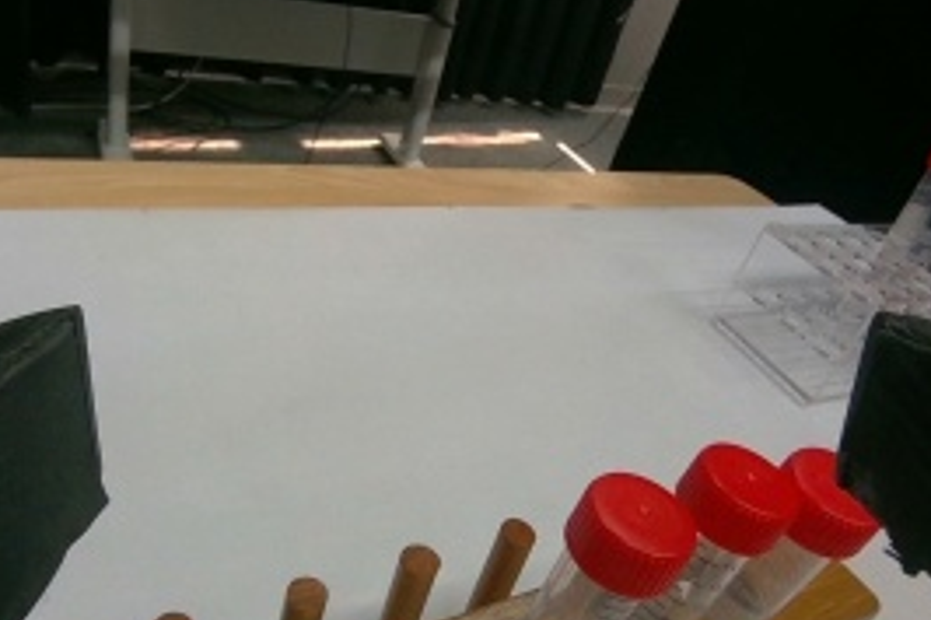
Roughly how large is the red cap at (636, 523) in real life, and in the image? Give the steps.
Real size ~ 2.1 cm
Opposite edges: (605, 587), (656, 484)
Apparent size = sqrt((656 - 605)**2 + (587 - 484)**2) = 115 px
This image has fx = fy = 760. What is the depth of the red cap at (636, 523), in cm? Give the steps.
Distance from the camera = focal length * real size / apparent size = 760 * 2.1 / 115 = 13.9 cm
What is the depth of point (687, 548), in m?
0.131
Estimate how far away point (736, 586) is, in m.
0.169
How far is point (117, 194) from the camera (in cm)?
47.1
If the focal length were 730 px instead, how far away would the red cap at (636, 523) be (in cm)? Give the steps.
Distance from the camera = focal length * real size / apparent size = 730 * 2.1 / 115 = 13.3 cm
